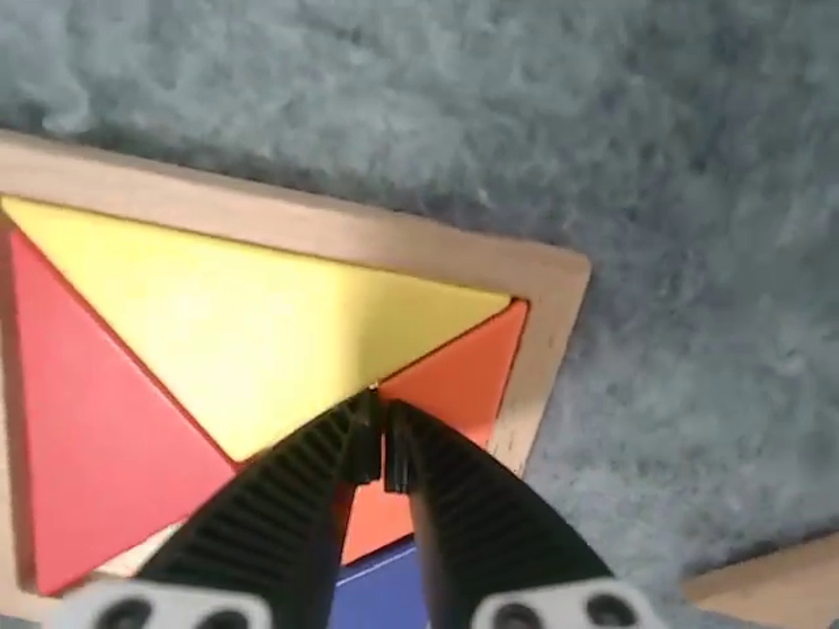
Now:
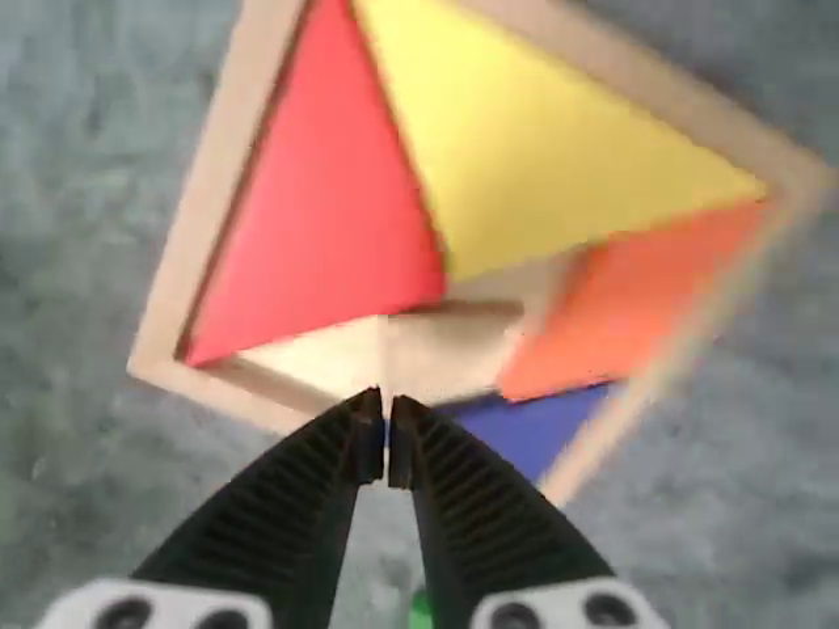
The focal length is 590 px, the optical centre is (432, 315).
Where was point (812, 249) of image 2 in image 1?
[616, 347]
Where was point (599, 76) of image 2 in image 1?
[290, 248]
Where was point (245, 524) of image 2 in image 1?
on the gripper
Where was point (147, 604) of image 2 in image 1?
on the gripper
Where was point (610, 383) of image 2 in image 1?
hidden
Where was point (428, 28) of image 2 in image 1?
[107, 250]
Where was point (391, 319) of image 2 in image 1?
hidden
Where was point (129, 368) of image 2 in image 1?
out of view
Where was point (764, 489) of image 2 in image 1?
[698, 605]
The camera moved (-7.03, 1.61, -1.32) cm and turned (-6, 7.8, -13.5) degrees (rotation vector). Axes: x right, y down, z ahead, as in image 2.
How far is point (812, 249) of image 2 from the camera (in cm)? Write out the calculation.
In image 1: (616, 347)
Lens distortion: small
With the camera's turn undone = (616, 347) rotated by (6, -7.8, 13.5) degrees = (526, 317)
Disparity in x = 526 - 812 = -286 px
Pixels from centre = 526 - 432 = 94 px
Depth = (focal length · move right - pixels from centre · move ahead) / disparity = (590 · (-7.03) - 94 · (-1.32)) / (-286) = (-4147.7 - (-124.08)) / (-286) = -4023.62 / (-286) = 14.1 cm
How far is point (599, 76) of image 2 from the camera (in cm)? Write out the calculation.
In image 1: (290, 248)
Lens distortion: small
With the camera's turn undone = (290, 248) rotated by (6, -7.8, 13.5) degrees = (227, 137)
Disparity in x = 227 - 599 = -372 px
Pixels from centre = 227 - 432 = -205 px
Depth = (focal length · move right - pixels from centre · move ahead) / disparity = (590 · (-7.03) - (-205) · (-1.32)) / (-372) = (-4147.7 - 270.6) / (-372) = -4418.3 / (-372) = 11.9 cm
